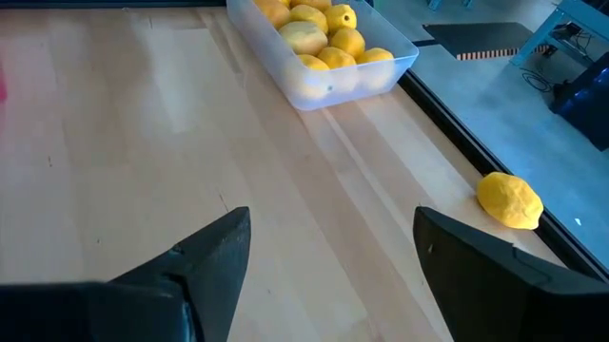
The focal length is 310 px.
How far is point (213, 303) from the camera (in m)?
0.074
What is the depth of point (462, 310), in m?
0.080
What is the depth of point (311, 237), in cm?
28.8
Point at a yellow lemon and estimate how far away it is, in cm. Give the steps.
Location: (508, 199)
Opposite edges: (497, 220), (524, 180)
Size in the image = √((524 − 497)² + (220 − 180)²) = 48 px
Real size ≈ 5.1 cm
Depth = focal length × real size / size in the image = 310 × 5.1 / 48 = 32.9 cm
